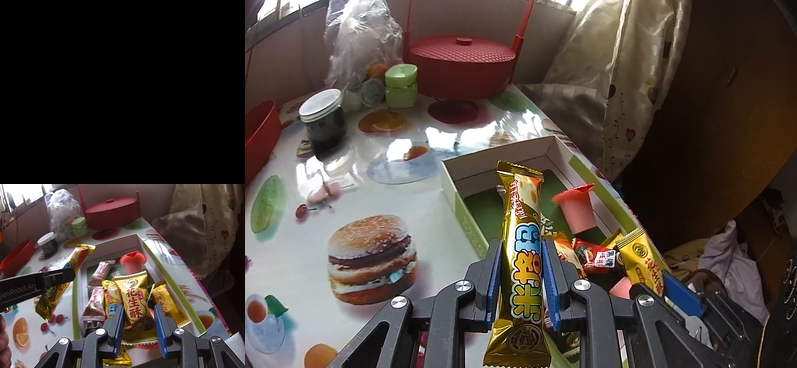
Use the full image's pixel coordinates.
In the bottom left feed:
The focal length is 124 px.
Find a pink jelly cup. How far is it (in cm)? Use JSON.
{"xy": [132, 263], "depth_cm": 20.6}
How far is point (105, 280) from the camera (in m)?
0.207
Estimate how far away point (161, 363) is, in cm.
12.1
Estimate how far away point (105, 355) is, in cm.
6.3
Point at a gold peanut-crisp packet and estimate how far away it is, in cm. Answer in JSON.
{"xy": [135, 300], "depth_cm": 11.6}
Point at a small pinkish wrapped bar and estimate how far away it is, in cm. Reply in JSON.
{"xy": [101, 273], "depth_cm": 21.7}
